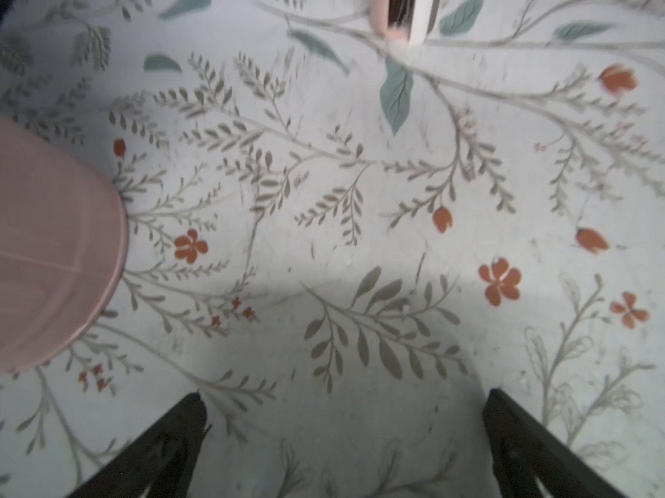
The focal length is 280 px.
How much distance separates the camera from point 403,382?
0.333ft

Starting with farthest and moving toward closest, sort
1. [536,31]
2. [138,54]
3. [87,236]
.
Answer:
[138,54] > [536,31] > [87,236]

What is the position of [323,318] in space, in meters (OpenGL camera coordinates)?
(-0.003, -0.025, -0.110)

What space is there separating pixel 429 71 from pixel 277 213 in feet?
0.316

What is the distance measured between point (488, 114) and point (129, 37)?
19.1 centimetres

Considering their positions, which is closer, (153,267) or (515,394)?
(515,394)

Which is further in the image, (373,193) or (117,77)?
(117,77)

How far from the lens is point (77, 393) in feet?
0.367

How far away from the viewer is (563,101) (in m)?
0.122

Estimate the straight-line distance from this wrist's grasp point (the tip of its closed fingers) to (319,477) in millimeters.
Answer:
25

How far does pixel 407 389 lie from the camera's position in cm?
10.1

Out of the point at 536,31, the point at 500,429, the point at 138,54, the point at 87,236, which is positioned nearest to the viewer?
the point at 500,429

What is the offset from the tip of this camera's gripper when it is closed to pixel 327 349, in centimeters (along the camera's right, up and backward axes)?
(-0.4, 1.4, -1.2)

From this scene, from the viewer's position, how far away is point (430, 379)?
0.331 feet

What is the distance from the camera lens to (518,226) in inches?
4.36

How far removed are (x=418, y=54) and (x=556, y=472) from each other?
0.509 feet

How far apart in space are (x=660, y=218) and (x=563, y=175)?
0.124 feet

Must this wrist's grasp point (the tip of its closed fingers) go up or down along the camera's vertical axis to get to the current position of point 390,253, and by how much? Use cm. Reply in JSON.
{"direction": "up", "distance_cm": 4.9}

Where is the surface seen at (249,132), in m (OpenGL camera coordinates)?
(-0.039, 0.052, -0.134)

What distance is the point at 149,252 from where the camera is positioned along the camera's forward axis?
124 millimetres

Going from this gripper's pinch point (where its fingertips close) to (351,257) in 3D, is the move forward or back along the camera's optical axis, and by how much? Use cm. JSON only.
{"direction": "forward", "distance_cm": 1.9}

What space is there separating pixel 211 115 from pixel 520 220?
14.7 cm

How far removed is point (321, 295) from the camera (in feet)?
0.367

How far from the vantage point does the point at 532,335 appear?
0.101 metres

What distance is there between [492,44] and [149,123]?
17.1cm

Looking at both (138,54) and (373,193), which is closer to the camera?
(373,193)

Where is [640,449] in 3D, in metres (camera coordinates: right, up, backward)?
(0.102, -0.062, -0.090)
